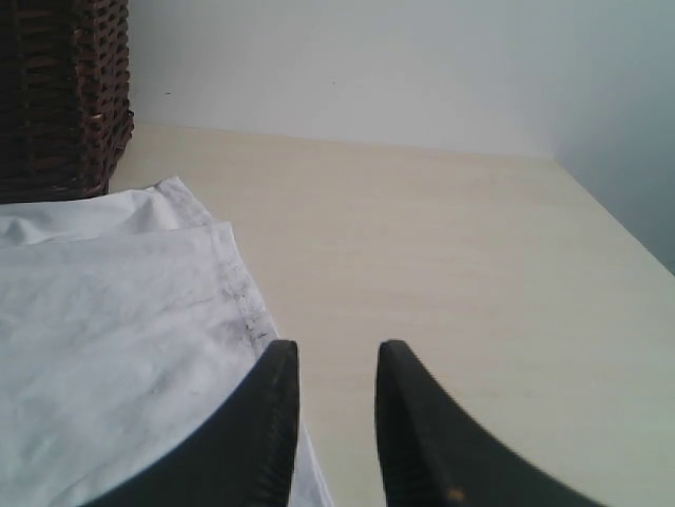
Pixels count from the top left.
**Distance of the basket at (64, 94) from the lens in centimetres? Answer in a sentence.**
The depth is 41 cm.

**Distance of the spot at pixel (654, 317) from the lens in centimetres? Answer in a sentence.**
The depth is 47 cm.

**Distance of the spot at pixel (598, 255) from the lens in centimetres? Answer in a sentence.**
The depth is 55 cm.

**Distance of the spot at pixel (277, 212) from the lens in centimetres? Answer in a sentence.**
The depth is 53 cm.

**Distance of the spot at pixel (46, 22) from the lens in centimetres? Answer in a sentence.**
The depth is 38 cm.

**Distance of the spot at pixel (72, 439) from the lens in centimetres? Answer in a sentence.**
The depth is 29 cm.

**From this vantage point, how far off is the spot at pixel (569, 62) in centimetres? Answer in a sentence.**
The camera is 66 cm from the spot at pixel (569, 62).

